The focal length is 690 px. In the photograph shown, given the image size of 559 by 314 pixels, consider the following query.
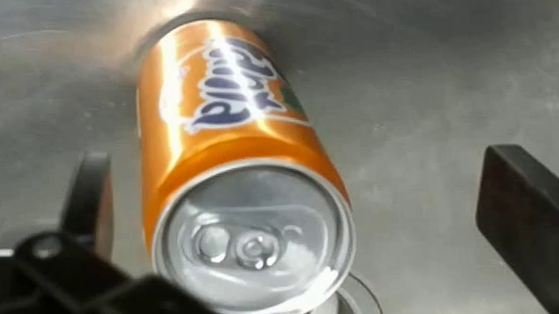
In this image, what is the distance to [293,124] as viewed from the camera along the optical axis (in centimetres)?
19.5

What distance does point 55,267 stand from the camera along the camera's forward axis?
10.6 centimetres

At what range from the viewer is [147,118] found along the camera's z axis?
0.732 feet

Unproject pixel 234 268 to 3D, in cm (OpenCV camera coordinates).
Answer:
(-1.2, 2.9, 18.5)

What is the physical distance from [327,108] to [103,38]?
0.096m

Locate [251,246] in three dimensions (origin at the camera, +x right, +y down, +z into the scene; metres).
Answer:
(-0.008, 0.023, 0.183)

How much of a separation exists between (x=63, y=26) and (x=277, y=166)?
0.389 ft

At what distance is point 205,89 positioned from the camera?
20.8cm

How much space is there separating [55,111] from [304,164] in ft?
0.430

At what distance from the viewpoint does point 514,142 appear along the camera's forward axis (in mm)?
310

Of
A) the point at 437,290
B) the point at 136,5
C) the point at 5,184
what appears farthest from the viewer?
the point at 437,290

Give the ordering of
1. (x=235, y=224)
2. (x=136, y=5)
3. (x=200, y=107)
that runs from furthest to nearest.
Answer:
1. (x=136, y=5)
2. (x=200, y=107)
3. (x=235, y=224)

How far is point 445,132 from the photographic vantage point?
0.303 meters

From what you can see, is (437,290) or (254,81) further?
(437,290)

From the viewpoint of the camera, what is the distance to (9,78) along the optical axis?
0.832ft

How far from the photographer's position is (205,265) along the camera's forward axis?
18.3 cm

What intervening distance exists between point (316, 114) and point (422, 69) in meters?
0.045

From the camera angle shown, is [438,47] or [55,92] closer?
[55,92]

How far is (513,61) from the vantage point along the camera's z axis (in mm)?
290

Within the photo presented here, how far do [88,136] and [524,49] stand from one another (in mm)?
177

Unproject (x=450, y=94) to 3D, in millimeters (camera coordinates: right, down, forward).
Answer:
(68, -26, 294)

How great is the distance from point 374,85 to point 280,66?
3.9cm

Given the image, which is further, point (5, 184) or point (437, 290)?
point (437, 290)
